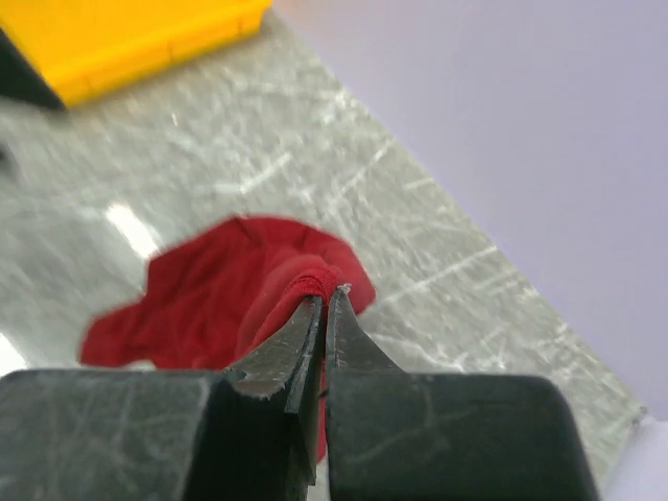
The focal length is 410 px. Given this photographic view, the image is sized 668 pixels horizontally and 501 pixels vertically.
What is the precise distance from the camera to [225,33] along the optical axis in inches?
25.30

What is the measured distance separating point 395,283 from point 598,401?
35.5cm

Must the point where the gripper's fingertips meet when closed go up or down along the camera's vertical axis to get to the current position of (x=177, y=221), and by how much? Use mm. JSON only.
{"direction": "up", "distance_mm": 53}

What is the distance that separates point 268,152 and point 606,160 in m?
0.439

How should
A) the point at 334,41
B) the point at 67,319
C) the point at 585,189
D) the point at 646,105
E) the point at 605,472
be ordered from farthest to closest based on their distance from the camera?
the point at 334,41, the point at 605,472, the point at 585,189, the point at 67,319, the point at 646,105

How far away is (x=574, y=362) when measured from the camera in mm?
618

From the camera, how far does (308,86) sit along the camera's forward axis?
67.7 centimetres

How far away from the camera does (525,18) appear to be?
444 mm

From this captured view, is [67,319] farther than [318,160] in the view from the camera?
No

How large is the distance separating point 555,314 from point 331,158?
0.429m

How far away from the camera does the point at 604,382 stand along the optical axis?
2.036 feet

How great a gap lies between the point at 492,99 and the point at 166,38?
0.449 meters

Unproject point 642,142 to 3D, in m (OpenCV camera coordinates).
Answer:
(0.319, -0.113, 0.431)

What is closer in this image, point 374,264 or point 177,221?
point 177,221

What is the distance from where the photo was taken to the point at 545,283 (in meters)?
0.632

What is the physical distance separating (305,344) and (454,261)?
563mm

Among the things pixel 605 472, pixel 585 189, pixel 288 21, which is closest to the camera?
pixel 585 189

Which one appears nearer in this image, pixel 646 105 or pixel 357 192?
pixel 646 105

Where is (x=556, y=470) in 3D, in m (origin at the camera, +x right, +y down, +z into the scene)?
(0.015, 0.016, 0.029)

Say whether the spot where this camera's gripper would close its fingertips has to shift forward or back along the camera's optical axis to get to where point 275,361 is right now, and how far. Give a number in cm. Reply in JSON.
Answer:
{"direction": "back", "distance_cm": 6.6}

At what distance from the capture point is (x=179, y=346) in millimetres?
442

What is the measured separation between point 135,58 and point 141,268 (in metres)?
0.294

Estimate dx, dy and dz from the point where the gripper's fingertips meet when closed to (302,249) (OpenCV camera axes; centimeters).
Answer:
(-4.5, -1.6, 37.2)

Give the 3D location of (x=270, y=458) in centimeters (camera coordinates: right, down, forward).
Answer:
(-1.0, 2.9, 5.7)

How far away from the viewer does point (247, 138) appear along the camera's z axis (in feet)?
1.999

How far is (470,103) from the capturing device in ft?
1.812

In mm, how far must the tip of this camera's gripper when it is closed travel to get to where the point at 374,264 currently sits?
441
